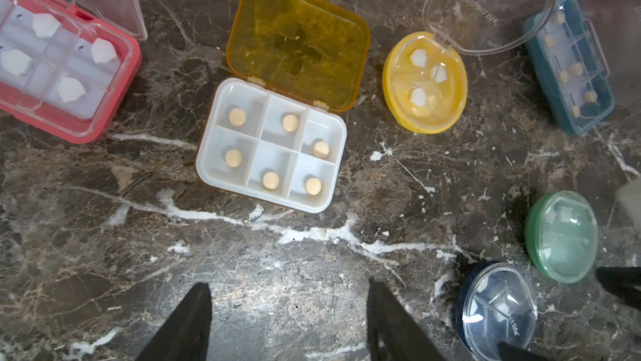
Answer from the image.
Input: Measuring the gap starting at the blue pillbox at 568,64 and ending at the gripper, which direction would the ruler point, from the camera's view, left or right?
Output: Left
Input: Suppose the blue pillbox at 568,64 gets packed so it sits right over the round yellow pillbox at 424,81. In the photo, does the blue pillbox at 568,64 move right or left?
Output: Left
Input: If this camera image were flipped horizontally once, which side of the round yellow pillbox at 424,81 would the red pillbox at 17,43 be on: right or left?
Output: Right
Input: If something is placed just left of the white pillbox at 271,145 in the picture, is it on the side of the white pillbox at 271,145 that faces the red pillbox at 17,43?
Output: Yes
